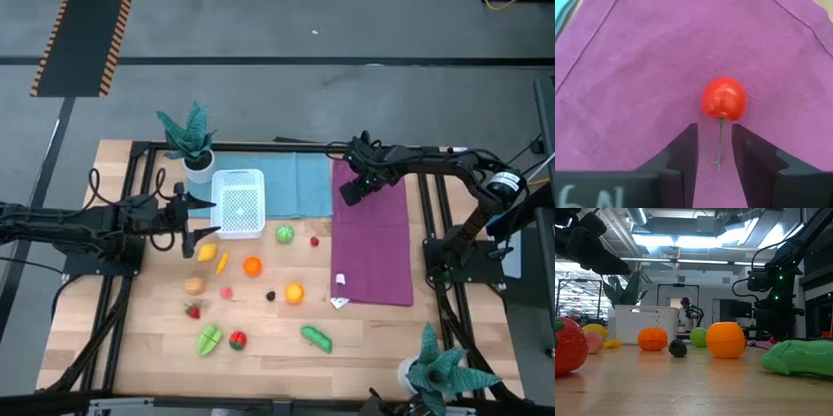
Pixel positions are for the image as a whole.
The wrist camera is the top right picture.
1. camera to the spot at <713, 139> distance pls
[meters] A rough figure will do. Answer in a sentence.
The spot at <713, 139> has a depth from the camera of 0.12 m.
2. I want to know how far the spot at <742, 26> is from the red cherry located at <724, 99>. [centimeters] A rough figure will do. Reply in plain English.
Straight-line distance, the spot at <742, 26> to the red cherry located at <724, 99>: 5 cm.
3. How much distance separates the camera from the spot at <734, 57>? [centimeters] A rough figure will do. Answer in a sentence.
The distance between the lens and the spot at <734, 57> is 11 cm.
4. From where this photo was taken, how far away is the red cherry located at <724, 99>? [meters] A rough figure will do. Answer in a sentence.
In this image, the depth of the red cherry located at <724, 99> is roughly 0.10 m.
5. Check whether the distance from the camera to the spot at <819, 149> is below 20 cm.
Yes.
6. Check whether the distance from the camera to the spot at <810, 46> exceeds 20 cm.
No.
